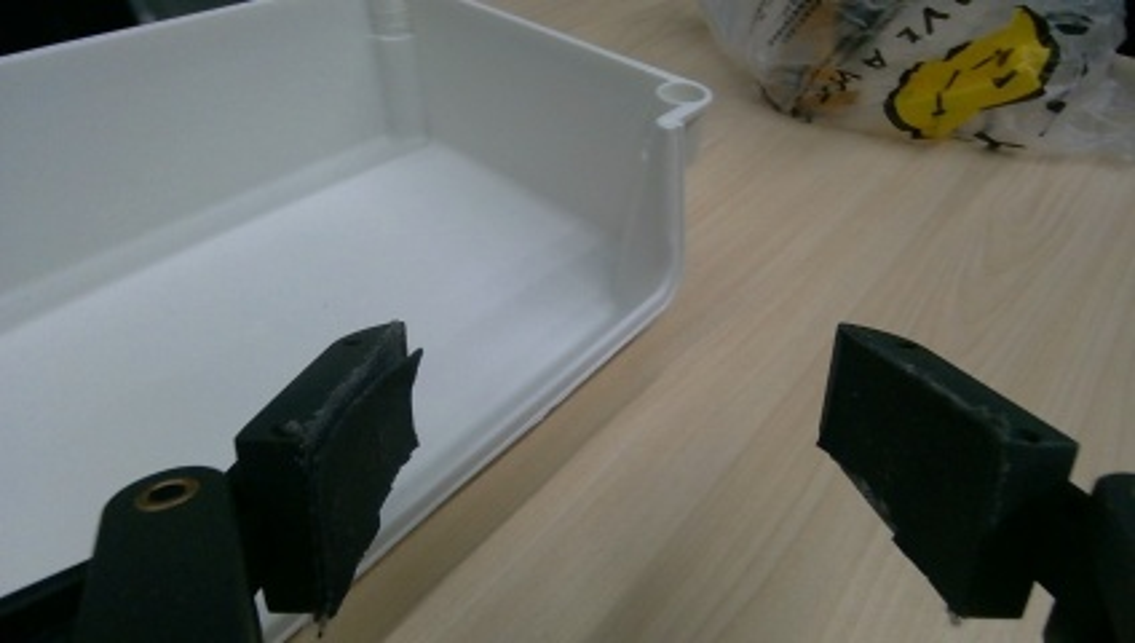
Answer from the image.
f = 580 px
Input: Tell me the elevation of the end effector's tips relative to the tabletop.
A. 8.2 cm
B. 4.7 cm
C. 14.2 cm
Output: A
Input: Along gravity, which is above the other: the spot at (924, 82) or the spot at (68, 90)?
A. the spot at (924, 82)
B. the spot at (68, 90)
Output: B
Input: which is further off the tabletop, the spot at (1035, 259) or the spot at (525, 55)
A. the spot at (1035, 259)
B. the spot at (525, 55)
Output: B
